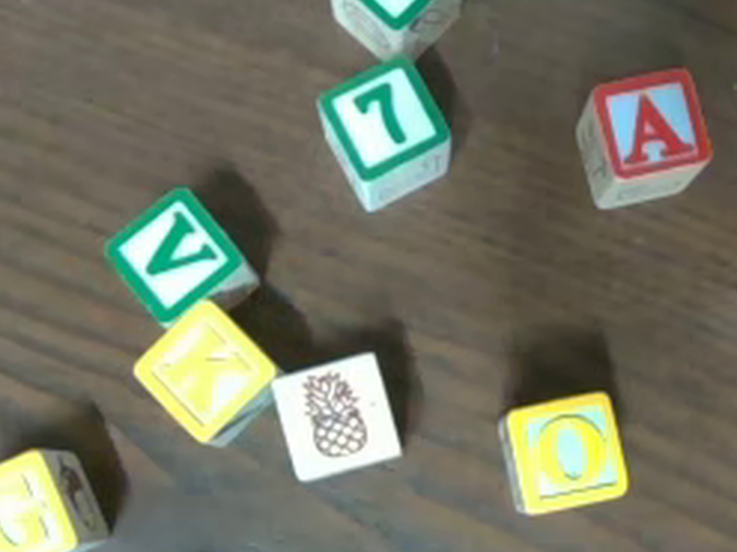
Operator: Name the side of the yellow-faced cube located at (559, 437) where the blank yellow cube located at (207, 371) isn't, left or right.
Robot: right
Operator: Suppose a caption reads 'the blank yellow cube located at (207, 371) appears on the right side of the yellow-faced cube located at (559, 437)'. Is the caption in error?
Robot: yes
